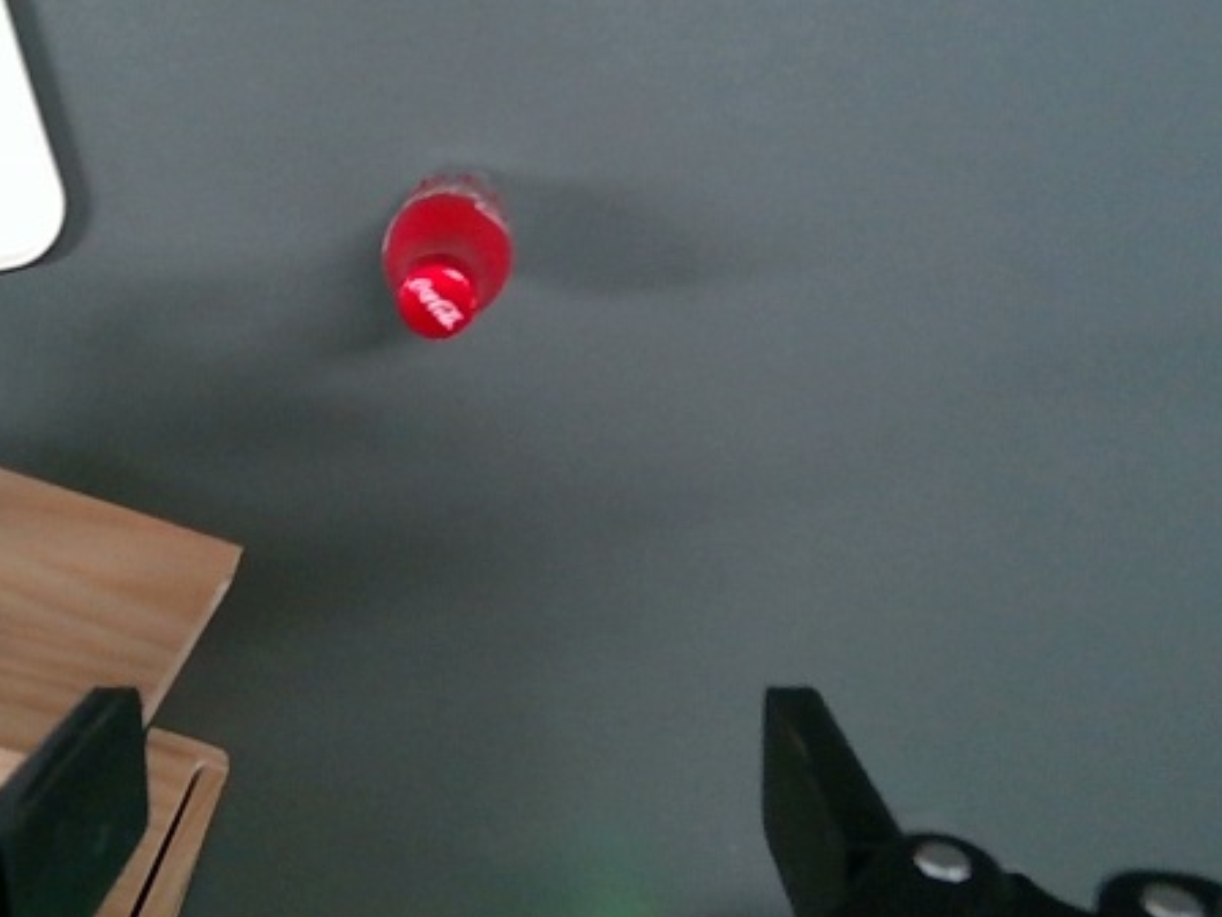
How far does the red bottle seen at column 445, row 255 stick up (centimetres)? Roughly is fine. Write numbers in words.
Eighteen centimetres
